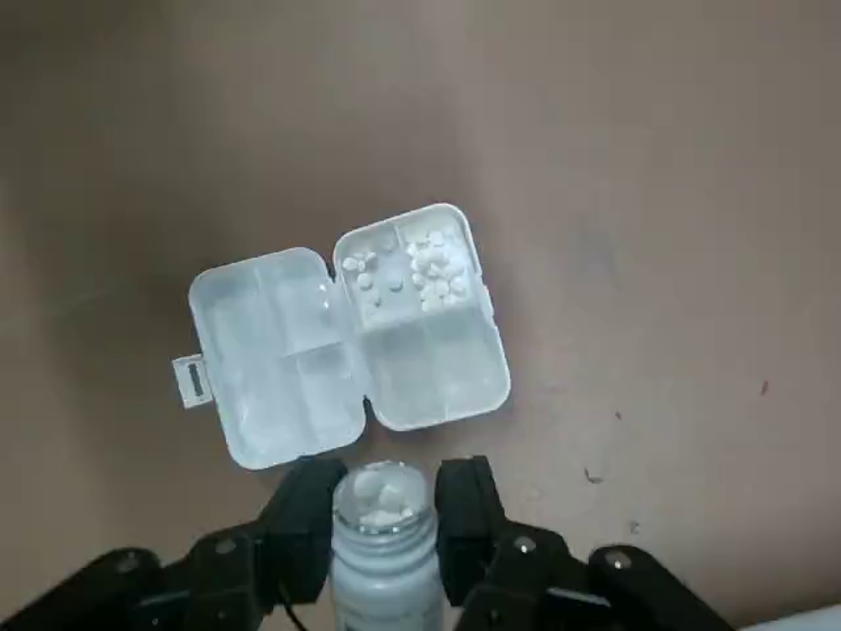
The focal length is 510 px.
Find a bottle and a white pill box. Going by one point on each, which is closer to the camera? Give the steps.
Bottle: at (384, 571), depth ≈ 11.4 cm
White pill box: at (298, 342), depth ≈ 27.4 cm
Depths: 11.4 < 27.4
Answer: bottle
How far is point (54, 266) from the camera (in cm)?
29.8
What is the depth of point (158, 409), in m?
0.297
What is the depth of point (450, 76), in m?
0.274
